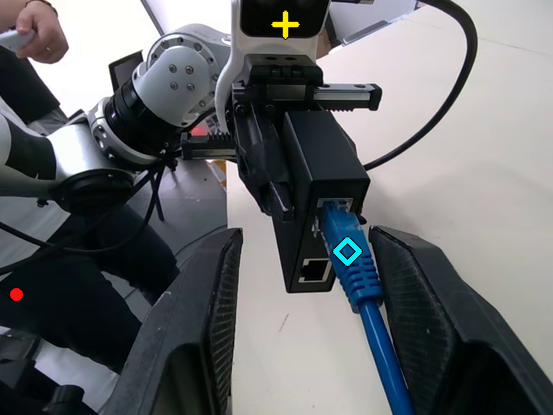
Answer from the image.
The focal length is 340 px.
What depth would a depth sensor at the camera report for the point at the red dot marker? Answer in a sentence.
The point at the red dot marker sits 22.2in from the camera.

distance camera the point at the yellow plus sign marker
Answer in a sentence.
The point at the yellow plus sign marker has a depth from the camera of 6.2in.

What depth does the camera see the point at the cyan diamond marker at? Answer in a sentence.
The range from the camera to the point at the cyan diamond marker is 3.7in.

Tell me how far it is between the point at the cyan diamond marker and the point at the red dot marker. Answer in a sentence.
Taking depth into account, the point at the cyan diamond marker and the point at the red dot marker are 26.3in apart.

